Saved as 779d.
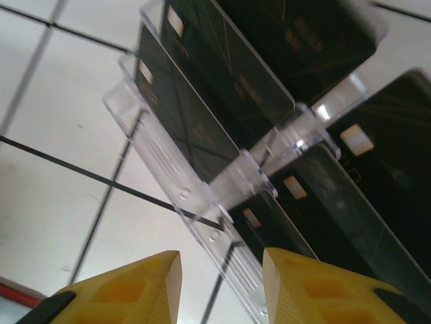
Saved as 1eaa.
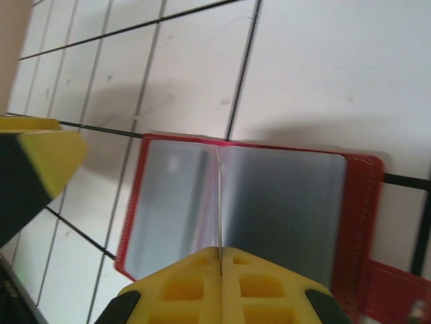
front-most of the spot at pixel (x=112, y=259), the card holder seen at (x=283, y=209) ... The card holder seen at (x=283, y=209)
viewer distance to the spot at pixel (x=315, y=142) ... 5.0 in
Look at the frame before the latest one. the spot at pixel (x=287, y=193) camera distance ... 5.0 in
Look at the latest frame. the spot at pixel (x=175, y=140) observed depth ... 7.4 in
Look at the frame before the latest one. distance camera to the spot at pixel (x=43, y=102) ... 8.2 in
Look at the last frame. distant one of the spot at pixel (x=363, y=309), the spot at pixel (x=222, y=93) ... The spot at pixel (x=222, y=93)
